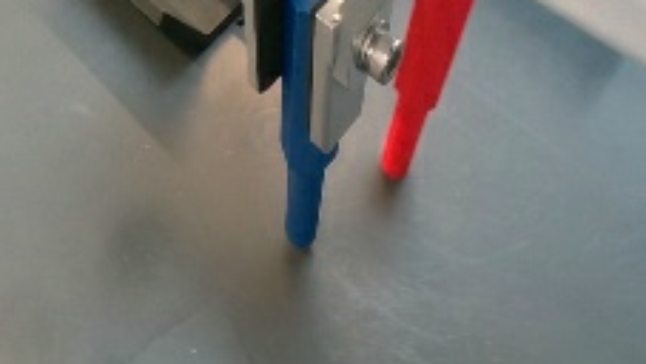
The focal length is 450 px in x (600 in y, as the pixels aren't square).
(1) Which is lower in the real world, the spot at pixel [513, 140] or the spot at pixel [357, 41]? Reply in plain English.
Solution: It's the spot at pixel [513, 140].
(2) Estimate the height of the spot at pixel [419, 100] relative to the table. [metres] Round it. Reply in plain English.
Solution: Its height is 0.05 metres.
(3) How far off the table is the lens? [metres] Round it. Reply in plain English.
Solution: It's 0.19 metres up.
